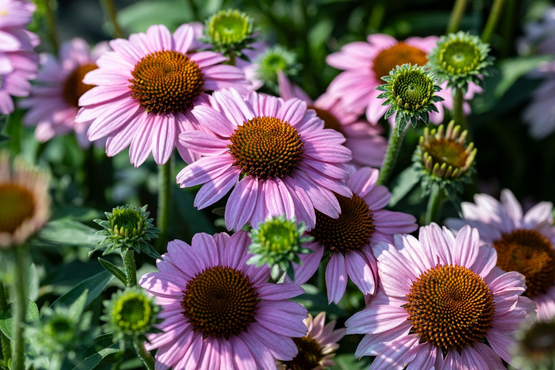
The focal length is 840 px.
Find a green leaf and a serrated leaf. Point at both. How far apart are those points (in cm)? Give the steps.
Green leaf: pixel (69, 234), depth ~ 41.3 cm
Serrated leaf: pixel (84, 285), depth ~ 37.4 cm
Difference across the image ~ 2.6 cm
Depth difference = 41.3 - 37.4 = 3.9 cm
Distance = sqrt(difference across the image**2 + depth difference**2) = sqrt(2.6**2 + 3.9**2) = 4.7 cm
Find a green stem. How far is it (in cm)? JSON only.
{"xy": [164, 203], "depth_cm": 42.1}
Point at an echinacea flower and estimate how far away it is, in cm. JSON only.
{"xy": [152, 92], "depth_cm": 38.9}
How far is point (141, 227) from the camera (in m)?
0.349
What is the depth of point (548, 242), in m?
0.418
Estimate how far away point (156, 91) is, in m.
0.388
